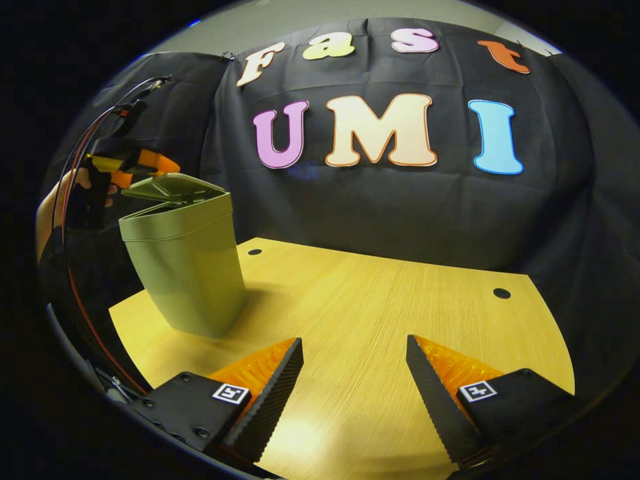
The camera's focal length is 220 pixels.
Prompt: Which of the two, the wooden desk at column 369, row 313 or the green garbage bin at column 185, row 267, is further from the camera?
Response: The wooden desk

Prompt: For pixel column 491, row 391 and pixel column 349, row 317, whose distance to the camera is larger?
Response: Pixel column 349, row 317

Prompt: What's farther from the viewpoint: pixel column 165, row 231 or pixel column 318, row 112?
Response: Pixel column 318, row 112

Prompt: Tell me which of pixel column 470, row 217 and pixel column 407, row 417 sits nearer to the lens.
Response: Pixel column 407, row 417

